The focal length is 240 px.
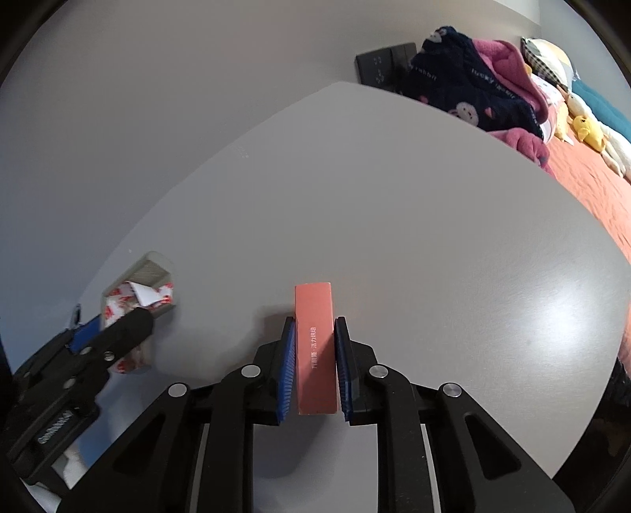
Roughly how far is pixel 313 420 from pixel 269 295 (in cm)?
9.2

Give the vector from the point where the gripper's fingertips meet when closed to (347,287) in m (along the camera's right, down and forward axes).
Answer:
(0.020, -0.022, 0.031)

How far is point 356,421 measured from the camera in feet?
0.215

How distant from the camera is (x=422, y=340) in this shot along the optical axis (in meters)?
0.132

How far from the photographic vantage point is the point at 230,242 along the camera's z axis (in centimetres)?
20.5

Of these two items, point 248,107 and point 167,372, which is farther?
point 248,107

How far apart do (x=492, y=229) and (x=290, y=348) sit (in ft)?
0.550

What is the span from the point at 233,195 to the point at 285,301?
13.6 cm

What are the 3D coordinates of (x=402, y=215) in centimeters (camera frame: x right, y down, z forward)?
(6.6, -3.9, 17.5)

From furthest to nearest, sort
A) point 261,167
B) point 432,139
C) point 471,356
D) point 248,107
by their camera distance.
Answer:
point 248,107, point 261,167, point 432,139, point 471,356

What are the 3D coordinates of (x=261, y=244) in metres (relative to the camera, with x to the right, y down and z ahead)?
(-0.045, -0.017, 0.195)

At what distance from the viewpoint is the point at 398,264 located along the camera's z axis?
0.518ft

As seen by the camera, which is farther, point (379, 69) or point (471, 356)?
point (379, 69)

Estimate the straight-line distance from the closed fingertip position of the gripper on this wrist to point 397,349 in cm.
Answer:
5.0

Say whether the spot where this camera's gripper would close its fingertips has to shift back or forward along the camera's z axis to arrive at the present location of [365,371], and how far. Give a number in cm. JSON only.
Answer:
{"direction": "back", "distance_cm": 4.8}

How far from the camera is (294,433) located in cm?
12.4

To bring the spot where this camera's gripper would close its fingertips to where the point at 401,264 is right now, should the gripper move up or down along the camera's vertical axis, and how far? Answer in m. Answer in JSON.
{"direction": "up", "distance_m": 0.037}

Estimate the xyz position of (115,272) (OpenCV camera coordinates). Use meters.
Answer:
(-0.271, 0.008, 0.243)

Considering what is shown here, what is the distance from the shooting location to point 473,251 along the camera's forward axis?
0.147m

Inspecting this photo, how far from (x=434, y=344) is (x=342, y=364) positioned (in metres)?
0.076

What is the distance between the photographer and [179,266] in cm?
21.1

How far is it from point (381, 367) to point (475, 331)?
0.089 m

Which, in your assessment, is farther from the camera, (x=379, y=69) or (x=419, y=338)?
(x=379, y=69)

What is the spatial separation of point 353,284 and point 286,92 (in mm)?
302

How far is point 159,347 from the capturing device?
175 millimetres

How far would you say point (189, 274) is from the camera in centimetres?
20.2

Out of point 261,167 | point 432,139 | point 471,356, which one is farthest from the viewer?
point 261,167
